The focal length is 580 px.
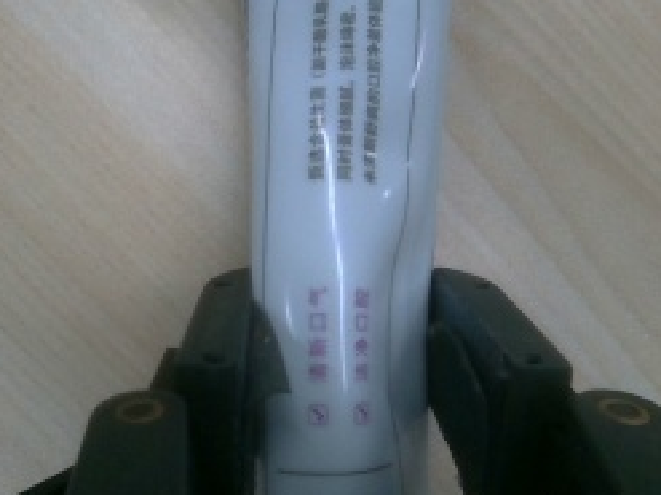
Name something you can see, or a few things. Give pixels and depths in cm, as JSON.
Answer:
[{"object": "white toothpaste tube", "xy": [346, 156], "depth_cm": 8.0}]

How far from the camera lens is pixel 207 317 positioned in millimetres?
80

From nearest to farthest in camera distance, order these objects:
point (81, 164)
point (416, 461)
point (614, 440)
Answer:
1. point (614, 440)
2. point (416, 461)
3. point (81, 164)

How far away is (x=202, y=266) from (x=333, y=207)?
0.045 metres

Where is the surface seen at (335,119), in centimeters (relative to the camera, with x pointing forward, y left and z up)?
(8.1, -0.1, 1.7)

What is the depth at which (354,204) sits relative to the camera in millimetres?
80

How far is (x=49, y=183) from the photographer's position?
0.112m

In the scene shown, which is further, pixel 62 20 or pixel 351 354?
pixel 62 20

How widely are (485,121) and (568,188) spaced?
0.077 feet

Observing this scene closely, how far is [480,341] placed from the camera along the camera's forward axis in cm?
7.8

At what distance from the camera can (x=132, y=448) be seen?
2.30 inches

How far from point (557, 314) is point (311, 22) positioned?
8.3 cm

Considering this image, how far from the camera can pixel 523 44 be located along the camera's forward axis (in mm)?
132

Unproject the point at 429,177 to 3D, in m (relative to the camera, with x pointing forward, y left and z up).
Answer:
(0.087, -0.014, 0.010)

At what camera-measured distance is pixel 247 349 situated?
75 mm

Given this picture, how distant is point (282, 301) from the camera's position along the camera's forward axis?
8.1 centimetres

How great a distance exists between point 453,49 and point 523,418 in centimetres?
8.6
